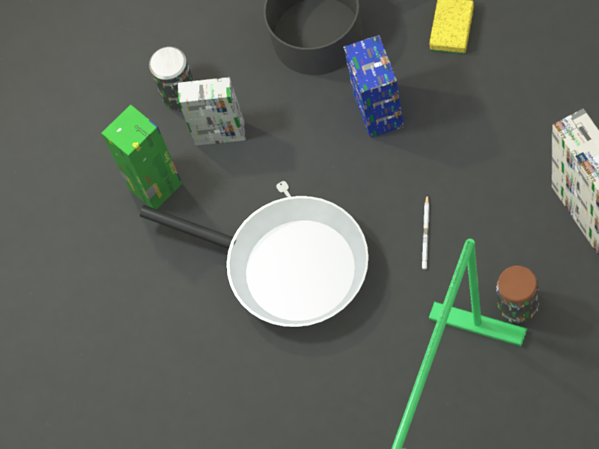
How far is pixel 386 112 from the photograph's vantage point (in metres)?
2.974

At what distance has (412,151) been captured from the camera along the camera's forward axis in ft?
9.891

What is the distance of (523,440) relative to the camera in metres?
2.769

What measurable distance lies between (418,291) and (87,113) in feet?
2.312

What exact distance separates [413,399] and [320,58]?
81.1 cm

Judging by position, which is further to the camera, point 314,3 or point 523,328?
point 314,3

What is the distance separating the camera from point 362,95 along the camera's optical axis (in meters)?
2.897

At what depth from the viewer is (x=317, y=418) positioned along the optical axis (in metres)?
2.829

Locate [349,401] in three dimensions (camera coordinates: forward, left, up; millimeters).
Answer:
(2835, -82, -292)

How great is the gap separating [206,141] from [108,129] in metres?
0.250

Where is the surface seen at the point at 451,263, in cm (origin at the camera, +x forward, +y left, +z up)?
(291.5, -25.7, -6.7)

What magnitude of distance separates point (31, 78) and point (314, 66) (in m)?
0.532

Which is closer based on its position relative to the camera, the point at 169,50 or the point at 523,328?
the point at 523,328

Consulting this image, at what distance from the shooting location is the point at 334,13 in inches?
124.06

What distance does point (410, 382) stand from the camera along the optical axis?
2835mm

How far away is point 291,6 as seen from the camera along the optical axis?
124.70 inches
